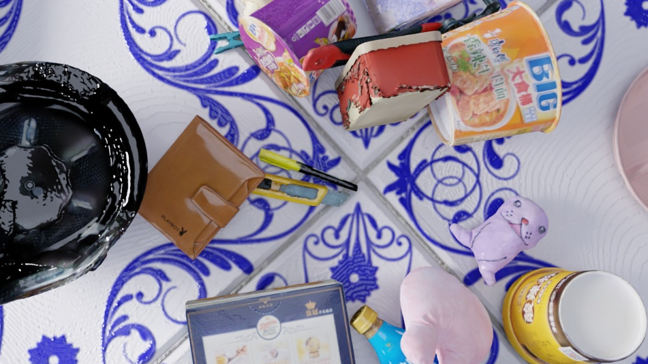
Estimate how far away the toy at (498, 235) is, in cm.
73.5
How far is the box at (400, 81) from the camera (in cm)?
66.9
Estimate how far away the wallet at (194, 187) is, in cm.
71.2
